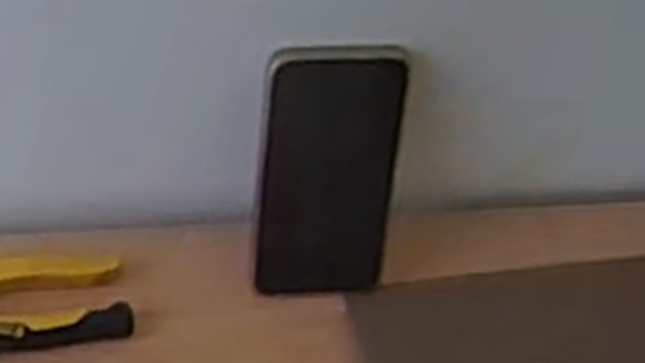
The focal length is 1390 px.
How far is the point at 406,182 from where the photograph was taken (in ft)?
2.964

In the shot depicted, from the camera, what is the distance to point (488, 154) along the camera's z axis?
0.890 m

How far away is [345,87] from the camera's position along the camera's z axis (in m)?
0.771

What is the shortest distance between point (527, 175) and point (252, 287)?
0.189 meters

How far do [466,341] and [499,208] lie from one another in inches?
4.31

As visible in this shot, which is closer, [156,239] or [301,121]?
[301,121]

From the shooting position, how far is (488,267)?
33.37 inches

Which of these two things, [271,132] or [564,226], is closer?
[271,132]

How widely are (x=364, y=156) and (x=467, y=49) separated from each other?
0.544 ft

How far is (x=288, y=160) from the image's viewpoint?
0.796 metres

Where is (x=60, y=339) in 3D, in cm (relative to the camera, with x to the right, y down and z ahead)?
(-15.2, 9.2, 79.9)

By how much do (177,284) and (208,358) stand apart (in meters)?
0.056

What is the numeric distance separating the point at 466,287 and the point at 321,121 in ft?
0.472

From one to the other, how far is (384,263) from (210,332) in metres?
0.117

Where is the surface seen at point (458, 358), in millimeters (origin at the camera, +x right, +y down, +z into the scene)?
(78, 103, 820)

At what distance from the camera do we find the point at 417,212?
90.5 centimetres

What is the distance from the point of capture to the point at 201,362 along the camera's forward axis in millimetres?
806

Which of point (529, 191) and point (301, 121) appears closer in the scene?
point (301, 121)

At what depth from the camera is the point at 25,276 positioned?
813mm

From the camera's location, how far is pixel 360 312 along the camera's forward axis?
0.842 meters

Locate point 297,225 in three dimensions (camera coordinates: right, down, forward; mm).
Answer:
(-15, 26, 820)
